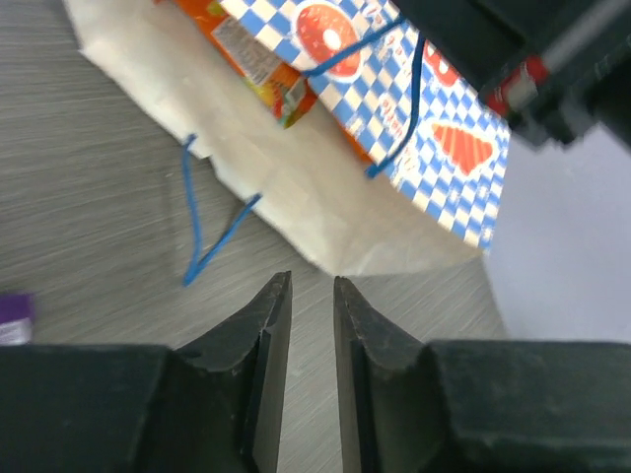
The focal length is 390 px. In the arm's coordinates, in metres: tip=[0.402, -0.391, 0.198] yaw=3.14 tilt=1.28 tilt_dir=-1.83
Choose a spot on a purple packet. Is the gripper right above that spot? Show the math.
Purple packet: at (16, 305)
Going straight down, the gripper lands at: (155, 316)
Error right in the picture ~ -0.082 m
Error up in the picture ~ -0.002 m
Picture right, in the arm's axes = (cos(yaw), sin(yaw)) = (cos(3.14), sin(3.14)) = (-1.000, 0.002)
Picture up, in the arm's axes = (-sin(yaw), cos(yaw)) = (-0.002, -1.000)
Move = error right * picture right + error up * picture up = -0.082 * (-1.000, 0.002) + (-0.002) * (-0.002, -1.000) = (0.082, 0.002) m
Goal = tip + move = (0.402, -0.391) + (0.082, 0.002) = (0.484, -0.389) m
Length of the move = sqrt(0.082**2 + 0.002**2) = 0.082 m
Lined up (within 0.02 m)? 0.082 >= 0.02, so no
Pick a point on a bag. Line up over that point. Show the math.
Bag: at (349, 222)
Going straight down, the gripper lands at: (155, 316)
Error right in the picture ~ 0.179 m
Error up in the picture ~ 0.108 m
Picture right, in the arm's axes = (cos(yaw), sin(yaw)) = (cos(3.14), sin(3.14)) = (-1.000, 0.002)
Picture up, in the arm's axes = (-sin(yaw), cos(yaw)) = (-0.002, -1.000)
Move = error right * picture right + error up * picture up = 0.179 * (-1.000, 0.002) + 0.108 * (-0.002, -1.000) = (-0.179, -0.108) m
Goal = tip + move = (0.402, -0.391) + (-0.179, -0.108) = (0.223, -0.499) m
Length of the move = sqrt((-0.179)**2 + (-0.108)**2) = 0.209 m
Lined up before the move (within 0.02 m)? 0.209 >= 0.02, so no
